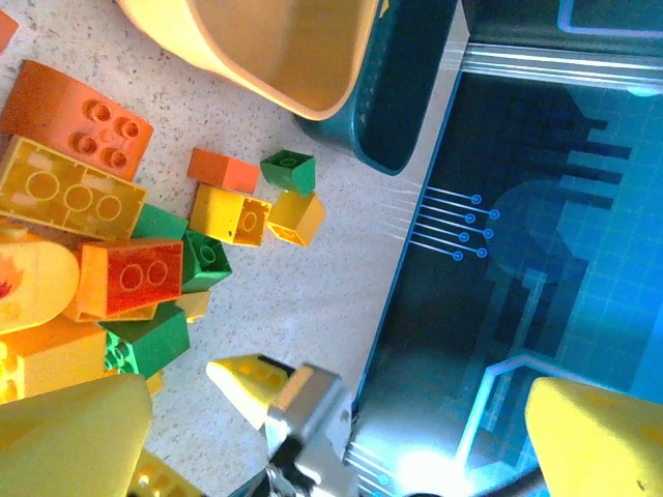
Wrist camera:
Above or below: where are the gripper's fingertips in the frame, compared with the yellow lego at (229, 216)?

below

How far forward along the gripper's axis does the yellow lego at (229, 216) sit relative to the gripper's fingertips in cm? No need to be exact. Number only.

16

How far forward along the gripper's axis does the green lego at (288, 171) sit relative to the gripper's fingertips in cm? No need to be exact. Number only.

23

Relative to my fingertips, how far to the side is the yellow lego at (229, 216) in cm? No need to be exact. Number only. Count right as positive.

-7

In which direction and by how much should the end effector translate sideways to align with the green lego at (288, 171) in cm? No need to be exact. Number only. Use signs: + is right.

-4

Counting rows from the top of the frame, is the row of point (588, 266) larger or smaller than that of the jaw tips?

smaller

